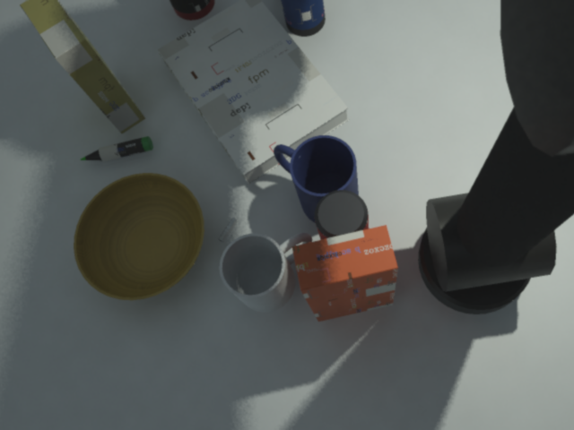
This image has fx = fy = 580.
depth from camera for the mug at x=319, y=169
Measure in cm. 70.9 cm
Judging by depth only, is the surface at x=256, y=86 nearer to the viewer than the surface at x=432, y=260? nope
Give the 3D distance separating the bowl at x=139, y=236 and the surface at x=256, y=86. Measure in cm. 24.0 cm
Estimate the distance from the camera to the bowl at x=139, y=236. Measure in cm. 73.0 cm
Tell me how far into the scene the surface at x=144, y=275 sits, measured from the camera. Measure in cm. 71.1 cm
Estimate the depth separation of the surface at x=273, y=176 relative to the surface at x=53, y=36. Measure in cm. 9.8 cm
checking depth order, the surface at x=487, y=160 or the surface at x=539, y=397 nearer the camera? the surface at x=487, y=160
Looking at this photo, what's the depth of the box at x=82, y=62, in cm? 65.3 cm
